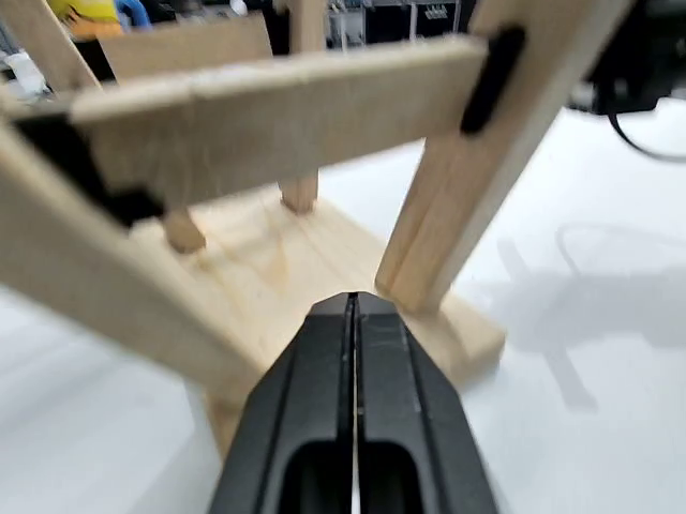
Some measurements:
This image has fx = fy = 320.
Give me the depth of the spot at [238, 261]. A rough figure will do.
23 centimeters
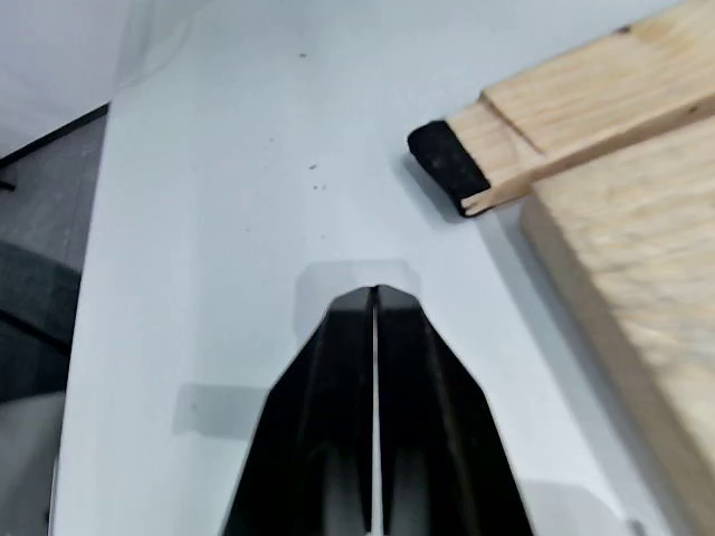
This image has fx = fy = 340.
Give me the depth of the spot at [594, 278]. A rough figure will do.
9 centimeters
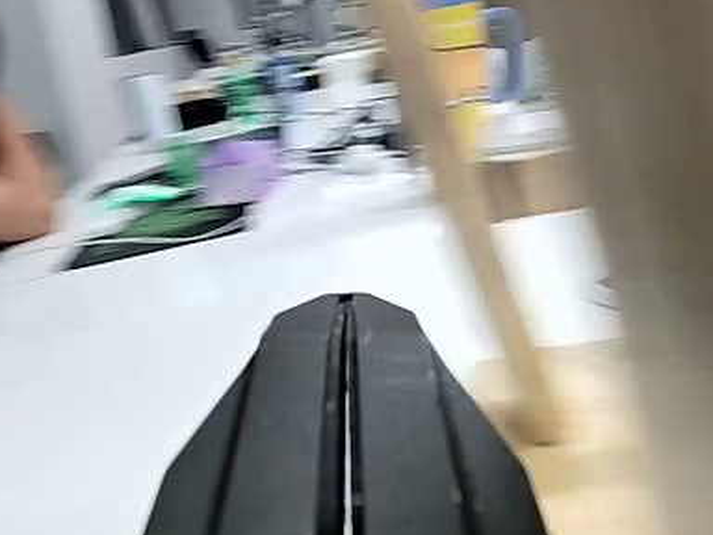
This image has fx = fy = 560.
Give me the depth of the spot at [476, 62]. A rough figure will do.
58 centimeters
